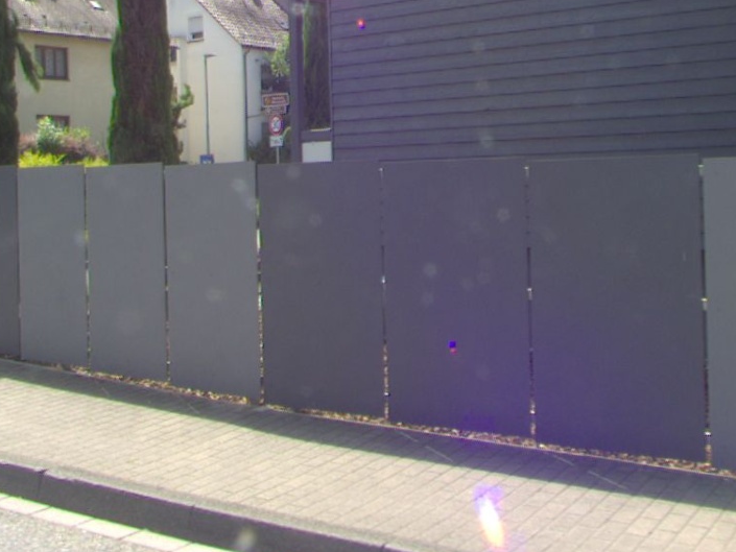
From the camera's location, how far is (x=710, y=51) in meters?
7.74

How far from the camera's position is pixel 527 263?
5316 mm

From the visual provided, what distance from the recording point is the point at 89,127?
1725 inches

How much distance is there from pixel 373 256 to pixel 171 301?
168 cm

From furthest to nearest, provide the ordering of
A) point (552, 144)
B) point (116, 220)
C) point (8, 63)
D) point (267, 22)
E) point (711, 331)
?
point (267, 22), point (8, 63), point (552, 144), point (116, 220), point (711, 331)

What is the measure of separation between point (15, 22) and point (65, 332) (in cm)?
431

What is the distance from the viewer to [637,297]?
16.3ft

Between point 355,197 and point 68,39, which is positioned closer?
point 355,197

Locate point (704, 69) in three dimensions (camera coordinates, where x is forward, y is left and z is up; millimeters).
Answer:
(7820, -2626, 1547)

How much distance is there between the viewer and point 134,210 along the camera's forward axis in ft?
23.0

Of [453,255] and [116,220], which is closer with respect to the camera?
[453,255]

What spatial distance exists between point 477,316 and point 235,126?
47.5 m

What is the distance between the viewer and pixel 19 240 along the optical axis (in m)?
7.89

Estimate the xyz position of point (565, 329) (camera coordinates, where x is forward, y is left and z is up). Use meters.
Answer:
(5.20, -1.00, -0.26)

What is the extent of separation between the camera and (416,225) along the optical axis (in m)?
5.65

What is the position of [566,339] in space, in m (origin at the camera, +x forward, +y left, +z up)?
(5.20, -1.00, -0.31)

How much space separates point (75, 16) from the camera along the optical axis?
4412cm

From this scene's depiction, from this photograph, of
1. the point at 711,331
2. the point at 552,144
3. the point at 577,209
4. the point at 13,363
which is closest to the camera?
the point at 711,331

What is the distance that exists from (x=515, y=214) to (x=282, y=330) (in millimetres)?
1664

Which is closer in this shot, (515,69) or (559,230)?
(559,230)

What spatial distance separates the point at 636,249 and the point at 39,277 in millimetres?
4699

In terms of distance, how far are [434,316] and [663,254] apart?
133cm

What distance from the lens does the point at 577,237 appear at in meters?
5.12
